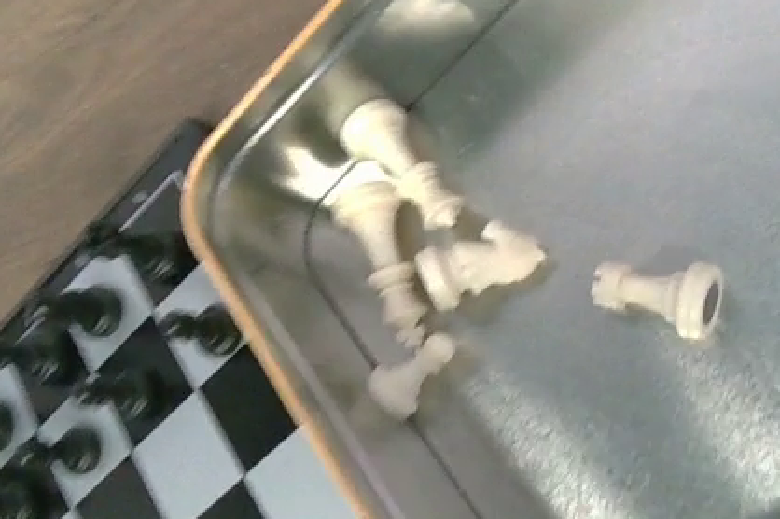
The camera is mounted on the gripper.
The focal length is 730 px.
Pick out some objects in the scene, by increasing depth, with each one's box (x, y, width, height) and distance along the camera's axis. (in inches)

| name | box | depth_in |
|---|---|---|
| white chess piece | [592, 261, 132, 79] | 6.5 |
| white chess piece | [414, 220, 133, 92] | 7.5 |
| white chess piece | [368, 332, 87, 88] | 7.6 |
| white chess piece | [338, 99, 125, 131] | 7.9 |
| white chess piece | [330, 181, 97, 166] | 7.9 |
| black chess piece | [159, 306, 84, 51] | 8.3 |
| black chess piece | [75, 370, 89, 48] | 8.8 |
| black chess piece | [80, 224, 112, 60] | 8.9 |
| black chess piece | [13, 426, 90, 48] | 9.1 |
| black chess piece | [26, 286, 97, 52] | 9.1 |

